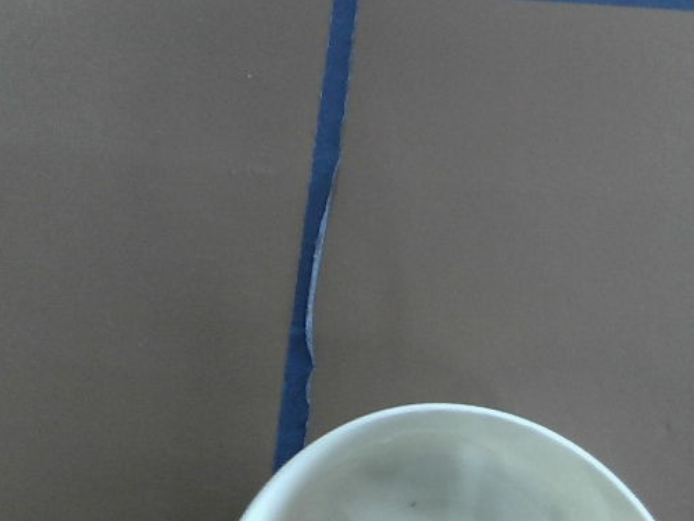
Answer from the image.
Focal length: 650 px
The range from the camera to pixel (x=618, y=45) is 232 mm.
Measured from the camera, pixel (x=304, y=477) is 178 mm away.
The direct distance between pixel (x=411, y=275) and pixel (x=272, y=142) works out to 71 mm.
